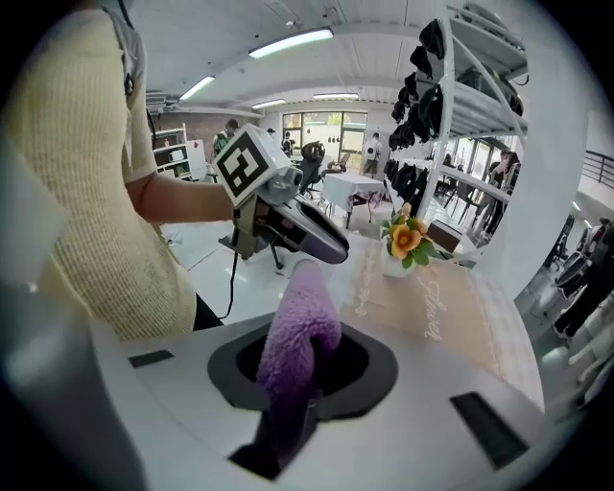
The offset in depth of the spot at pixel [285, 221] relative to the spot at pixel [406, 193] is -57.4 centimeters.
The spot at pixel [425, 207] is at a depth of 60.6 centimeters.
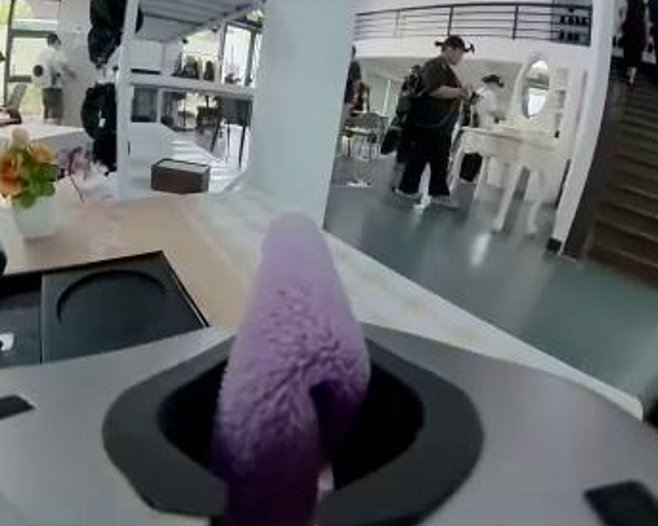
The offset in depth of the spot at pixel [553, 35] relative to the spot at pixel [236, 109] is 52.0 centimeters.
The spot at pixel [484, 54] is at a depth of 408.4 centimeters.
